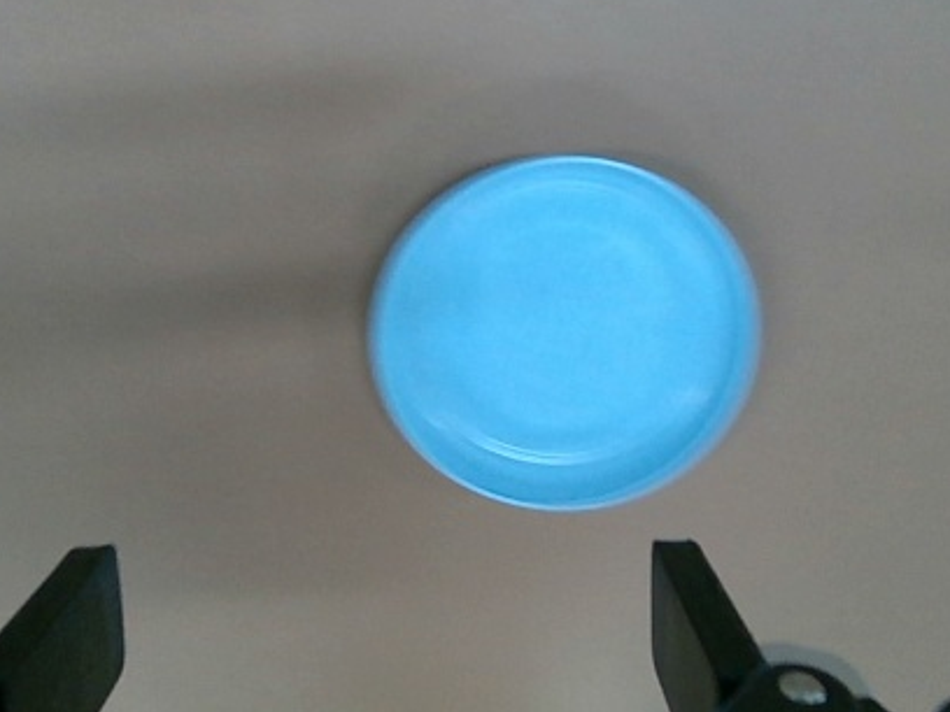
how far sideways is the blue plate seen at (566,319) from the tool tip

Right: 8.0 cm.

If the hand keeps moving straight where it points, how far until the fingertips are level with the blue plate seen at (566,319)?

32.2 cm.

